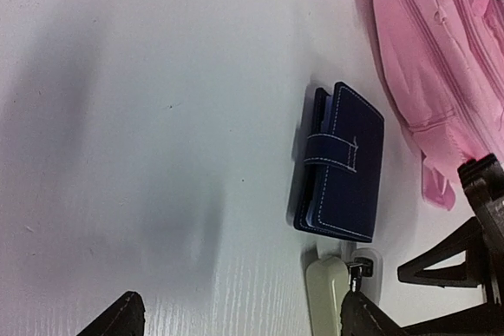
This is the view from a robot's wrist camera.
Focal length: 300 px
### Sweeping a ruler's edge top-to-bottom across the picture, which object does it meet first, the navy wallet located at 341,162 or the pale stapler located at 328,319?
the navy wallet

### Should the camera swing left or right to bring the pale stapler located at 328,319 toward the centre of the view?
right

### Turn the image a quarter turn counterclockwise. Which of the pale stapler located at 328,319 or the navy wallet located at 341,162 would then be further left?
the navy wallet

